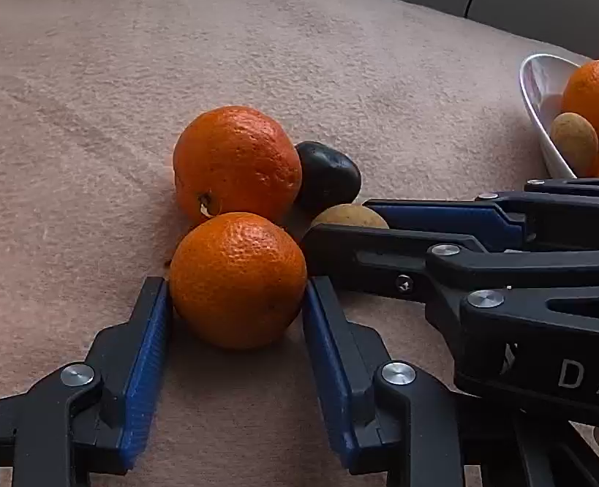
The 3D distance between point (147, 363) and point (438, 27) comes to 29.2 cm.
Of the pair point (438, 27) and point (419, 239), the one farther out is point (438, 27).
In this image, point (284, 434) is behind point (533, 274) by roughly 3.2 cm.
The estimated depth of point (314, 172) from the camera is 14.8 cm.
